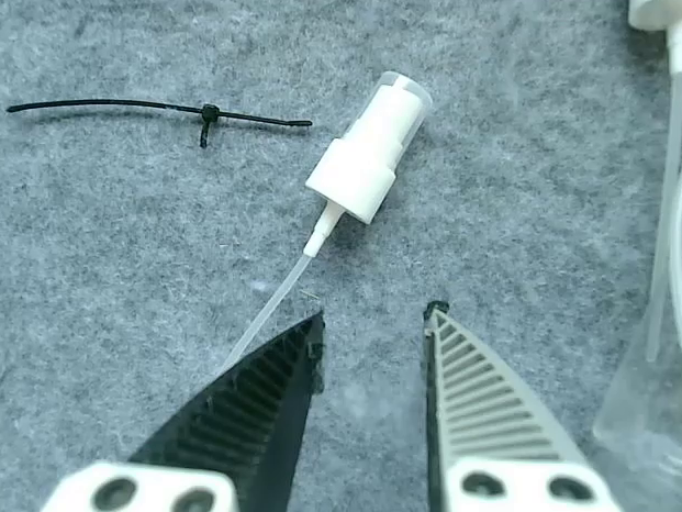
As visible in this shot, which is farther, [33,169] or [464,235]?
[33,169]

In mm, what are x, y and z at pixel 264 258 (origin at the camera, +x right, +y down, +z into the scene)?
(-26, 1, 168)

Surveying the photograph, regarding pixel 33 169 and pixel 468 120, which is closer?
pixel 468 120

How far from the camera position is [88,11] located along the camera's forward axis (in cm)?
17.9

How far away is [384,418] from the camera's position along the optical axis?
0.16 meters

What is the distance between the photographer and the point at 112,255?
0.18 m

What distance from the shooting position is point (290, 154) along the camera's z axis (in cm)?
16.6

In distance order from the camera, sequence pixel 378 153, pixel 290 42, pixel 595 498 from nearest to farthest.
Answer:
pixel 595 498, pixel 378 153, pixel 290 42

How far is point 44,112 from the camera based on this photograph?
0.18 metres

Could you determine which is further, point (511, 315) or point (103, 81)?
point (103, 81)

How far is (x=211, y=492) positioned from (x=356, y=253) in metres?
0.10

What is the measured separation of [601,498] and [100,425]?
0.546 feet

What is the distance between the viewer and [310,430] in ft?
0.54

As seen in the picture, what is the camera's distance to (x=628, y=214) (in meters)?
0.15

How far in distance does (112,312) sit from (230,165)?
0.224 feet

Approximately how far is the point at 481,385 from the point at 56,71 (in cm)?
18.1

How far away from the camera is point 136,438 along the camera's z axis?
177mm

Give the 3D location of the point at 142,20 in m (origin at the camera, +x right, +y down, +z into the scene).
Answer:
(-0.070, -0.083, 0.175)

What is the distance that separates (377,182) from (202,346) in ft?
0.28

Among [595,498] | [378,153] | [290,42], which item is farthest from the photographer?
[290,42]

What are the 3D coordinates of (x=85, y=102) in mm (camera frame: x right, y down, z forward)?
(-91, -55, 177)

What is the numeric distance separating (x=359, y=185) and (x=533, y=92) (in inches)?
2.43

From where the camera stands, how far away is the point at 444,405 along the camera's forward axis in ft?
0.33
